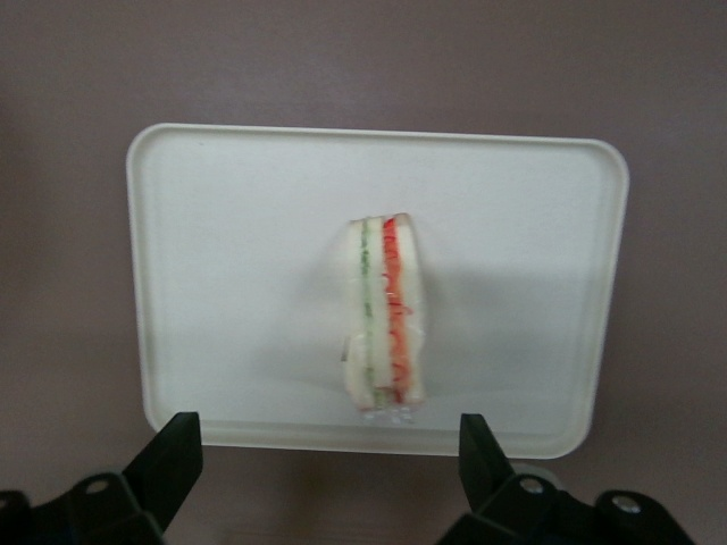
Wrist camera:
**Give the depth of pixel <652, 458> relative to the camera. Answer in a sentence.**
The depth of pixel <652, 458> is 38.8 centimetres.

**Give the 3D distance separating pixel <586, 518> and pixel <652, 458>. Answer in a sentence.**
Pixel <652, 458> lies at a distance from pixel <586, 518> of about 36.9 centimetres.

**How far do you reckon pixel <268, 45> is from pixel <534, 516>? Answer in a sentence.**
Pixel <268, 45> and pixel <534, 516> sit about 33.7 centimetres from each other.

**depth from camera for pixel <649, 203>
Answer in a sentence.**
The distance between the lens and pixel <649, 203> is 34.1 centimetres.

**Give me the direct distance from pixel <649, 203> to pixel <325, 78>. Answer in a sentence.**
Pixel <325, 78> lies at a distance from pixel <649, 203> of about 26.7 centimetres.

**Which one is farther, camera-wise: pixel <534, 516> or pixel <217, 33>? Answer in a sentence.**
From the camera's viewpoint, the farther of pixel <534, 516> and pixel <217, 33> is pixel <217, 33>.

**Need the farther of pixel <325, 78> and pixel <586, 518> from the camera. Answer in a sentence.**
Comparing pixel <325, 78> with pixel <586, 518>, the object at greater depth is pixel <325, 78>.

